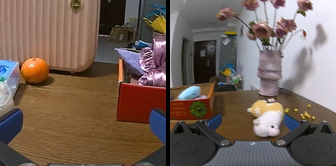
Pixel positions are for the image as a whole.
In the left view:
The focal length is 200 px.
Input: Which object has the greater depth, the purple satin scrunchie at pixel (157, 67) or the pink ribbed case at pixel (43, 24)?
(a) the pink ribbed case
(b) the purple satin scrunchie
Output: a
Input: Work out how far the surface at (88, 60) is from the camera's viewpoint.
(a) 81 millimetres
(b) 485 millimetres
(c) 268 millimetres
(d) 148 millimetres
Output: b
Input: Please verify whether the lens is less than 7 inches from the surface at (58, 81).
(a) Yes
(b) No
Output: b
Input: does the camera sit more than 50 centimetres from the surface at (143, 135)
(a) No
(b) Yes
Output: a
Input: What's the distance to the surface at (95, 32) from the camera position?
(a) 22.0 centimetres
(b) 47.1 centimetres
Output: b
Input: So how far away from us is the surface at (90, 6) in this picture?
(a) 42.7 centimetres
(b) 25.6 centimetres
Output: a
